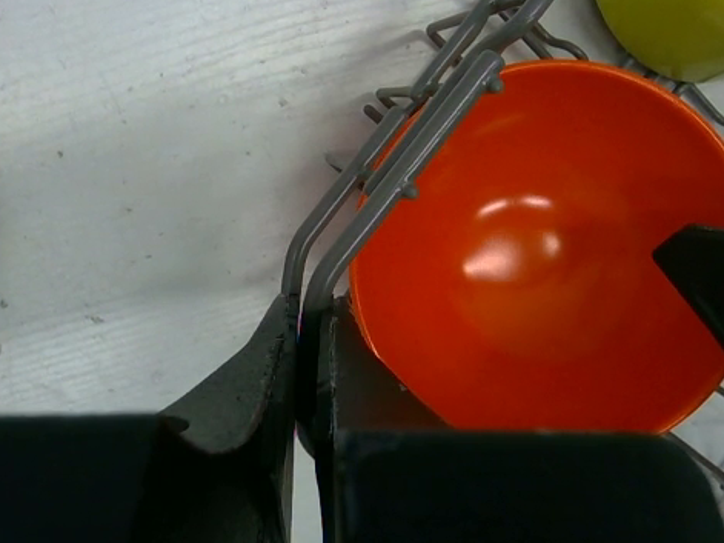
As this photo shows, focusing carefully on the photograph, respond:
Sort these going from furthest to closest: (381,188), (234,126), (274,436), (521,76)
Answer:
(234,126)
(521,76)
(381,188)
(274,436)

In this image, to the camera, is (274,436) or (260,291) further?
(260,291)

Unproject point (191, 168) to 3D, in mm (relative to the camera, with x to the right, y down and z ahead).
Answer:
(-59, -36, 204)

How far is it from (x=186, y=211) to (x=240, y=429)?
145 millimetres

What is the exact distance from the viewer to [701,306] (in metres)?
0.164

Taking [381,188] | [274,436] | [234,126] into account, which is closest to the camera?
[274,436]

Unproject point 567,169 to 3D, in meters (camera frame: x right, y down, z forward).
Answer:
(0.064, -0.032, 0.186)

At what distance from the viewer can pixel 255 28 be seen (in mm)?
197

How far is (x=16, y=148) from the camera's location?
0.188 meters

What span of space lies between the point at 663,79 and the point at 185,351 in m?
0.214

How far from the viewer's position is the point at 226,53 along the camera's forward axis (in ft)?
0.646

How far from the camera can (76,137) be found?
0.192 meters

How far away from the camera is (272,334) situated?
0.123m

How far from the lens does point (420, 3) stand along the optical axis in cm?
20.9

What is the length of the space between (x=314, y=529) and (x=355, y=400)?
0.610 feet

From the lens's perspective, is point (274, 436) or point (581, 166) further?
point (581, 166)

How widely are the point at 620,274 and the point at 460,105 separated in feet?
0.312

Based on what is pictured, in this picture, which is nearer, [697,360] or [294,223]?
[697,360]

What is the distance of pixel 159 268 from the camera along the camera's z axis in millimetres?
210

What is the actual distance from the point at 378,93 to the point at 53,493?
197 mm

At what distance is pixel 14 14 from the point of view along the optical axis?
17.8 cm

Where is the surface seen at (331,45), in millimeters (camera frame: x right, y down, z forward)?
(-11, -79, 205)

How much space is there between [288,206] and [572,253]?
0.098 meters
